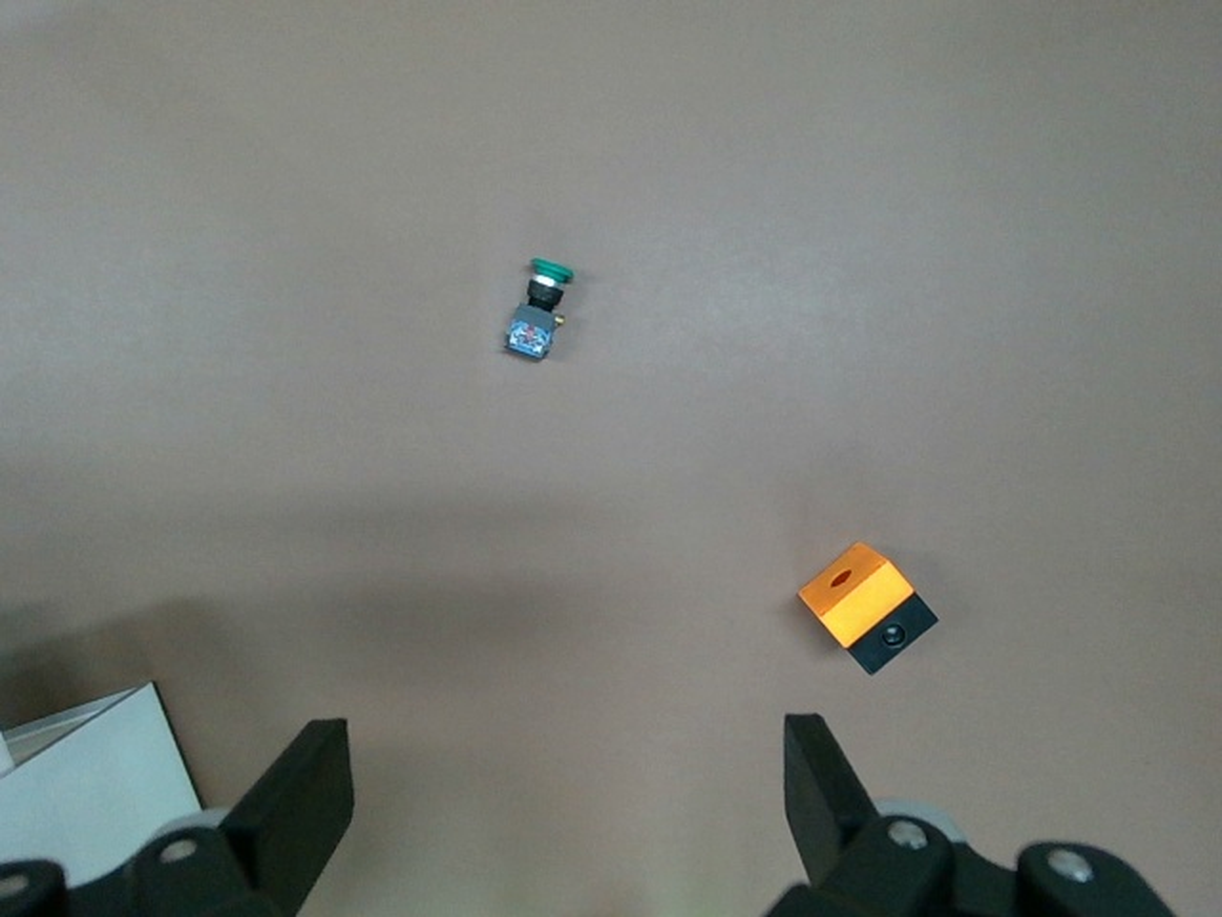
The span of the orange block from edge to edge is 7.1 cm.
